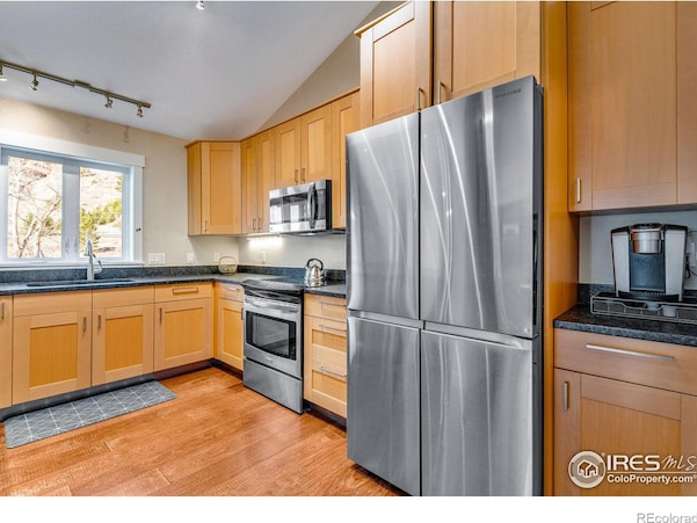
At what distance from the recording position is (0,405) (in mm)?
2377

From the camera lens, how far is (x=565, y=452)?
1.43 m

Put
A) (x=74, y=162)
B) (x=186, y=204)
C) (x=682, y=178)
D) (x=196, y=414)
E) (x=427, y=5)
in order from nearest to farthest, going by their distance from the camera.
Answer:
(x=682, y=178)
(x=427, y=5)
(x=196, y=414)
(x=74, y=162)
(x=186, y=204)

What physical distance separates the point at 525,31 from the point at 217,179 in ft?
9.94

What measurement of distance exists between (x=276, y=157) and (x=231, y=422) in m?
2.21

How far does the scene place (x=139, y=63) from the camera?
2.82 meters

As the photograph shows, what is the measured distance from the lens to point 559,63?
1553mm

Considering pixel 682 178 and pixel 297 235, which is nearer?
pixel 682 178

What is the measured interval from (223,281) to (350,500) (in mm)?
2303

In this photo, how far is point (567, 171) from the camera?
5.34ft

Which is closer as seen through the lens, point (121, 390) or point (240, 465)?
point (240, 465)

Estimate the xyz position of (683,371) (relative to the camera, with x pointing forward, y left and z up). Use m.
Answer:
(1.22, -1.12, -0.37)

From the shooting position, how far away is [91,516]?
4.78ft

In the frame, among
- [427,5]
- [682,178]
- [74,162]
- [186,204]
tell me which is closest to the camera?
[682,178]

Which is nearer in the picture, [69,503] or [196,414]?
[69,503]

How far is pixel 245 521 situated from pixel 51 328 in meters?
2.17

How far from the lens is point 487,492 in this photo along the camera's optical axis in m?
1.44

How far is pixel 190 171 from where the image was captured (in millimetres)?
3832

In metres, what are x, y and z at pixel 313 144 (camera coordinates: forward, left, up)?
(2.86, 0.28, 0.94)

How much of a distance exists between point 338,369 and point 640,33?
2.25 m

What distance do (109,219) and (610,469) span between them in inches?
161

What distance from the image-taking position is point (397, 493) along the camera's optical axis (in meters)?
1.76

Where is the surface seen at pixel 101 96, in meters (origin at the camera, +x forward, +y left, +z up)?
(3.01, 2.13, 1.42)
